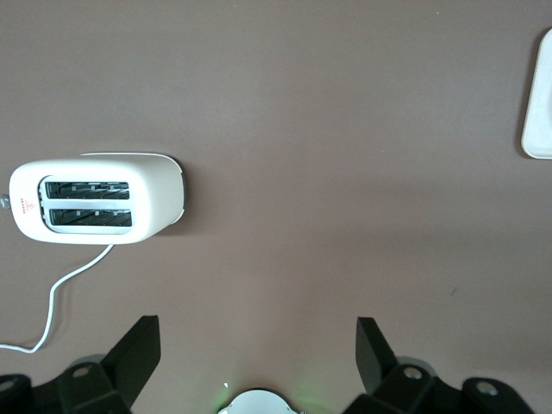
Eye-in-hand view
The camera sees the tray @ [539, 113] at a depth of 58.0 centimetres.
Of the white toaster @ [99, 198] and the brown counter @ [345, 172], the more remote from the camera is the brown counter.
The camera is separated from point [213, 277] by 68.0 centimetres.
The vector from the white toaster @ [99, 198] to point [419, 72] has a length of 57.1 centimetres.
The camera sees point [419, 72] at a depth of 58.2 centimetres.
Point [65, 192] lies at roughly 51.9 centimetres from the camera.
